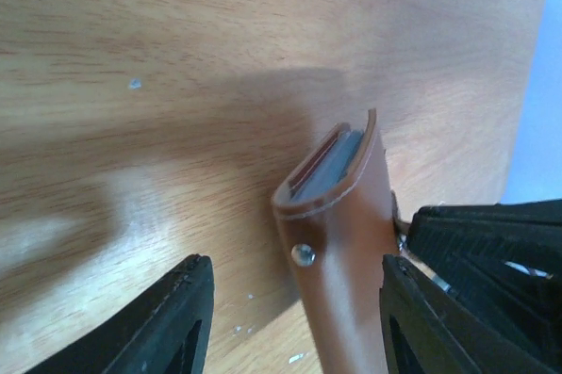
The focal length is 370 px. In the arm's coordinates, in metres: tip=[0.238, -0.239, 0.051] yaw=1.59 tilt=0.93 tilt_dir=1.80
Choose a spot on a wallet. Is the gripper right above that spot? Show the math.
Wallet: at (333, 208)
Going straight down, the gripper lands at: (193, 225)
Offset right in the picture: about 0.012 m
Offset up in the picture: about 0.016 m
Picture right, in the arm's axes = (cos(yaw), sin(yaw)) = (cos(1.59), sin(1.59)) = (-0.019, 1.000)
Picture up, in the arm's axes = (-sin(yaw), cos(yaw)) = (-1.000, -0.019)
Move = offset right * picture right + offset up * picture up = 0.012 * (-0.019, 1.000) + 0.016 * (-1.000, -0.019) = (-0.016, 0.012) m
Goal = tip + move = (0.238, -0.239) + (-0.016, 0.012) = (0.222, -0.227) m
Distance to move = sqrt((-0.016)^2 + 0.012^2) = 0.02000 m
Lined up (within 0.02 m)? 0.02000 >= 0.02, so no
